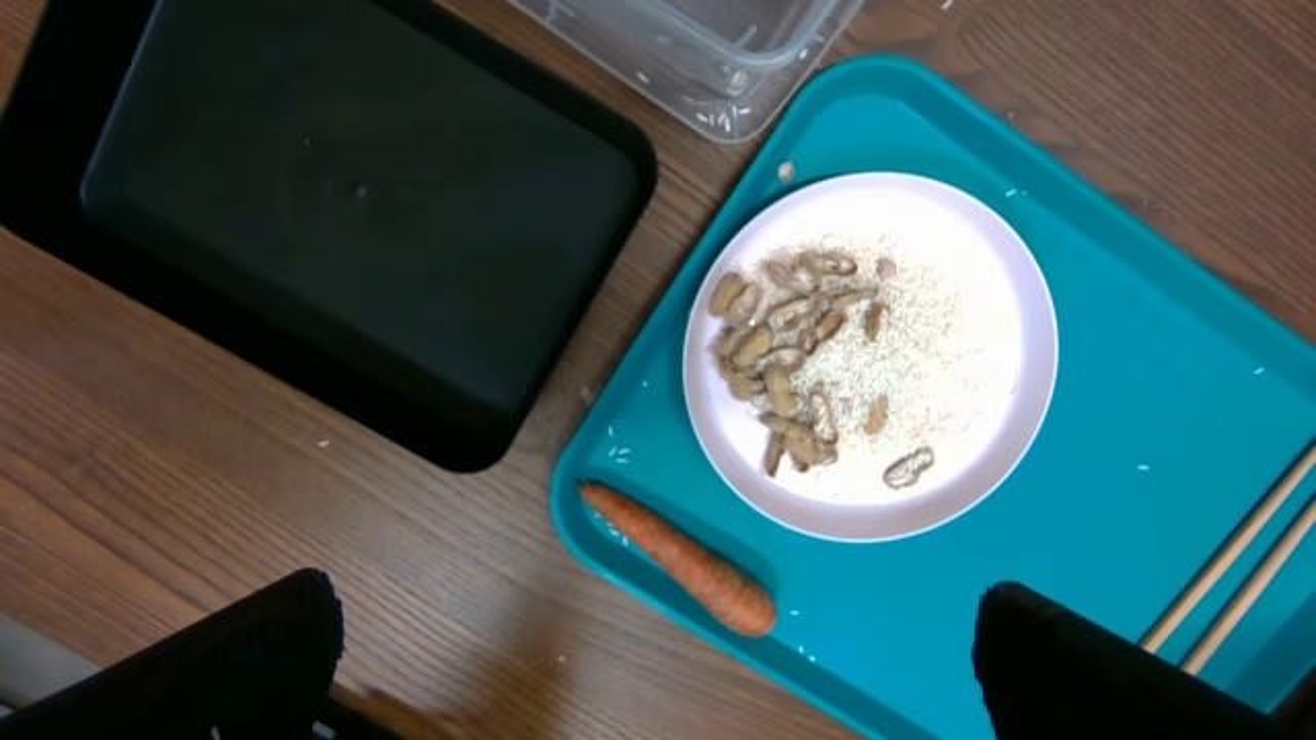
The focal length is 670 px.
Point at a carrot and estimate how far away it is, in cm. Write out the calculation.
Pixel: (724, 588)
Opposite edges: (585, 483), (772, 628)
Apparent size = sqrt((772 - 585)**2 + (628 - 483)**2) = 237 px
Actual size ~ 12.6 cm
Depth = focal length * actual size / apparent size = 670 * 12.6 / 237 = 35.6 cm
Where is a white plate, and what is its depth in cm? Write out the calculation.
Pixel: (885, 202)
Opposite edges: (736, 491), (1005, 222)
Apparent size = sqrt((1005 - 736)**2 + (491 - 222)**2) = 380 px
Actual size ~ 18.9 cm
Depth = focal length * actual size / apparent size = 670 * 18.9 / 380 = 33.3 cm
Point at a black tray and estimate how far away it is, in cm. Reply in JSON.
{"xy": [198, 260], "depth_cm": 34.4}
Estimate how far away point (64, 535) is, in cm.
37.2
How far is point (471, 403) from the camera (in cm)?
35.7
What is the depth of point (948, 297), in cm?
34.0
